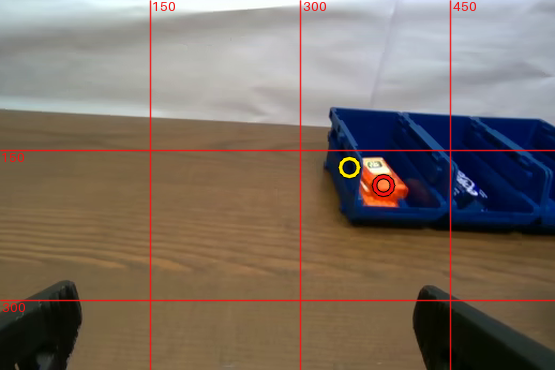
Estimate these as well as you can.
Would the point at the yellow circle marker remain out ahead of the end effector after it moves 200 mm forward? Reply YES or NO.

YES

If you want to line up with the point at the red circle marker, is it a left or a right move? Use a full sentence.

Compared with the jaws, the point at the red circle marker is off to the right.

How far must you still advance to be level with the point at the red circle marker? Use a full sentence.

Projected onto the approach axis, the distance from the fingertips to the point at the red circle marker comes to 279 mm.

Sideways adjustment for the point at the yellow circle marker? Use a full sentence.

Compared with the fingertips, the point at the yellow circle marker sits off to the side by 106 mm to the right.

